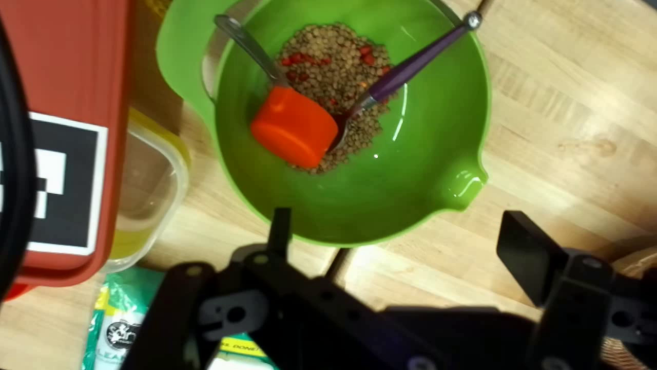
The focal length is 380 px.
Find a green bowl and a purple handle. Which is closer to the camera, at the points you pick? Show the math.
Green bowl: pixel (416, 176), depth ~ 31.5 cm
Purple handle: pixel (404, 71), depth ~ 26.0 cm
Compare the depths: 26.0 < 31.5
Closer: purple handle
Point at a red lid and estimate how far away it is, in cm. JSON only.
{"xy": [67, 34], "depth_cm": 22.3}
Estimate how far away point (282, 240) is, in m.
0.129
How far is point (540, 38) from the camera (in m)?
0.336
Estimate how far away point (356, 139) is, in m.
0.333
